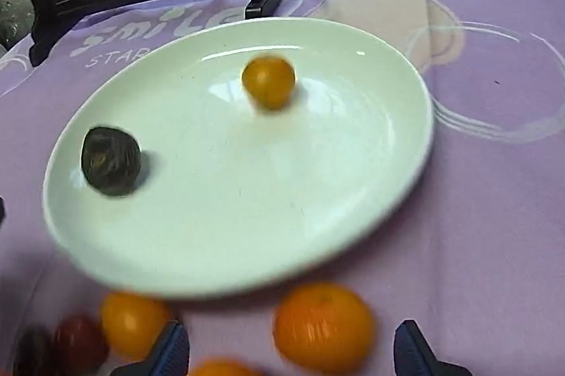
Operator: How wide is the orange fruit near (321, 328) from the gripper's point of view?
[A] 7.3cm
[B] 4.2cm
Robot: B
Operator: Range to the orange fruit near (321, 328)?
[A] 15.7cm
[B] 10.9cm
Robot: A
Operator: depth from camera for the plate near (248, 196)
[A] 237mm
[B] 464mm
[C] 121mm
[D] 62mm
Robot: A
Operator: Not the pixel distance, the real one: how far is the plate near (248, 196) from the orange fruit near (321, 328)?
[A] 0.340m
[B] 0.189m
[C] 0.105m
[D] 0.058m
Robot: C
